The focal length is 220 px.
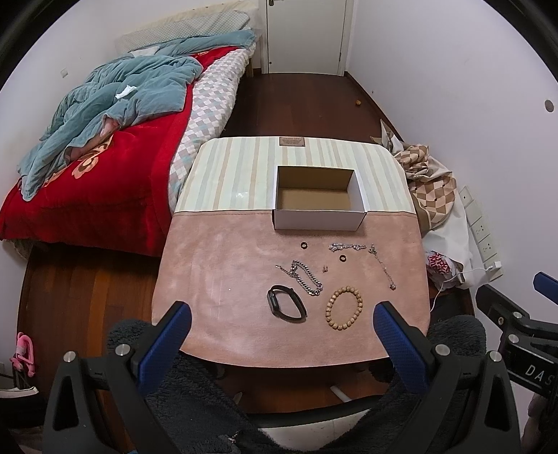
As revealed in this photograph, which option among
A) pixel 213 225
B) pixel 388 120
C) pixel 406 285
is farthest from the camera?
pixel 388 120

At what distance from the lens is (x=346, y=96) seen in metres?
1.78

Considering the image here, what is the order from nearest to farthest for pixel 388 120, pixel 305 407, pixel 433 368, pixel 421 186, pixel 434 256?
pixel 433 368 < pixel 305 407 < pixel 434 256 < pixel 421 186 < pixel 388 120

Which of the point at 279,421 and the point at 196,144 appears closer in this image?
the point at 279,421

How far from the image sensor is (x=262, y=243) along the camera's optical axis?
0.45m

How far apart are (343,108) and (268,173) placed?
1.51 metres

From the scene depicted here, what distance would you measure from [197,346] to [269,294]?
167 millimetres

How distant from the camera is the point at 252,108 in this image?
1600 millimetres

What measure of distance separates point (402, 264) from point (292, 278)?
24.4 centimetres

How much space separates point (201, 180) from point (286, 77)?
2112 millimetres

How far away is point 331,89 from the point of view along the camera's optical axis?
6.059 ft

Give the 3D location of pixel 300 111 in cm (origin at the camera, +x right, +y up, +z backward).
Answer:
(16.3, 90.6, -156.6)

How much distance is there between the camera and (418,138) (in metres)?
1.11

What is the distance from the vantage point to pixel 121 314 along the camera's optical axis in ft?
2.49

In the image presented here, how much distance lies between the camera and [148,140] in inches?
22.44

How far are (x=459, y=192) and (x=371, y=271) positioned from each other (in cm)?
83.6

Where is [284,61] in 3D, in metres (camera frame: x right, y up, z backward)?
(0.053, 1.858, -1.974)

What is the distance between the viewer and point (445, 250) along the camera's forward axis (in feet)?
2.35

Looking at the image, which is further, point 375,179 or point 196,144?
point 196,144

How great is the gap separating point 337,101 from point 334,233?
172.2 centimetres

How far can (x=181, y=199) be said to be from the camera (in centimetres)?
51.6

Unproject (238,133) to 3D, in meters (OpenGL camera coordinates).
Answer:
(-0.281, 0.644, -1.409)

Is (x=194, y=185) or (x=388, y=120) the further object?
(x=388, y=120)
